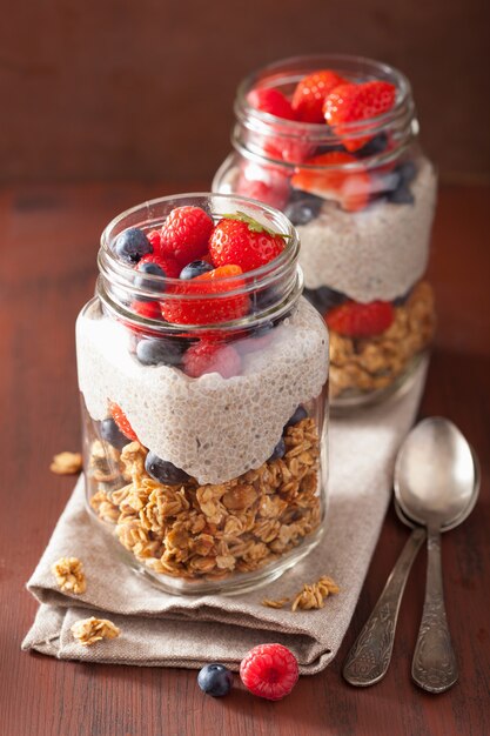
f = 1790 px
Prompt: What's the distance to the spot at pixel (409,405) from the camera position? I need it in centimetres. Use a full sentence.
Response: The range from the camera to the spot at pixel (409,405) is 71 cm.

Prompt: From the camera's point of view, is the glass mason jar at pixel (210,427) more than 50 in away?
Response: no

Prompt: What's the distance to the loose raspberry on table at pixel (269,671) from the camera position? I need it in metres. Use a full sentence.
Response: The loose raspberry on table at pixel (269,671) appears at a camera distance of 0.57 m.

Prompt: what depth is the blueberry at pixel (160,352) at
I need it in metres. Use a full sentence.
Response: The blueberry at pixel (160,352) is at a depth of 0.57 m.

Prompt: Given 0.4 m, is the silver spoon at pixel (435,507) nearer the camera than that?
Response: no

